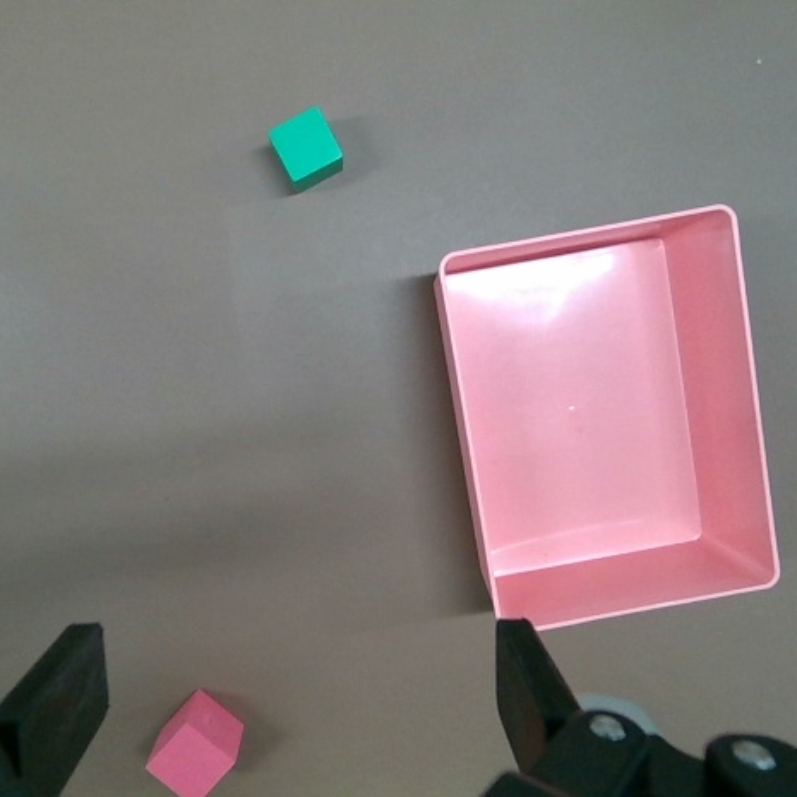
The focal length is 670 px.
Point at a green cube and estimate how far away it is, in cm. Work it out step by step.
Position in the image: (304, 144)
Edge pixels: (292, 119), (322, 178)
Size in the image = sqrt((322 - 292)**2 + (178 - 119)**2) = 66 px
Physical size ~ 5.5 cm
Depth = focal length * physical size / size in the image = 670 * 5.5 / 66 = 55.8 cm
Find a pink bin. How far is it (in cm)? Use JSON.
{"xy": [599, 343], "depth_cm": 62.5}
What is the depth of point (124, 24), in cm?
59.5
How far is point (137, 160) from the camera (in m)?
0.607
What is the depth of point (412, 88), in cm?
60.1
